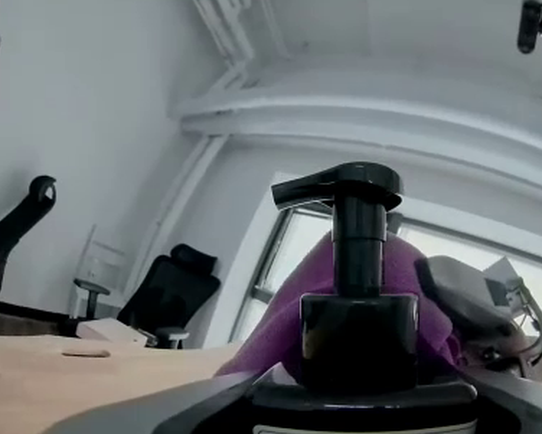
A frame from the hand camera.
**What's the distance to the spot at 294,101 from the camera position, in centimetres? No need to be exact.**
Approximately 128 centimetres.

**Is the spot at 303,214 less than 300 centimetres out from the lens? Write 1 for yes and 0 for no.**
1

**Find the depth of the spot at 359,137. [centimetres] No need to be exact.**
Approximately 124 centimetres.

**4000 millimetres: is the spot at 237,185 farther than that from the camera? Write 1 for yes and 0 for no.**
0

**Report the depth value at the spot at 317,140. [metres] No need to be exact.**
Approximately 1.57 metres.

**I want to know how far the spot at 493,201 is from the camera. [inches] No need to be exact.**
Approximately 34 inches.

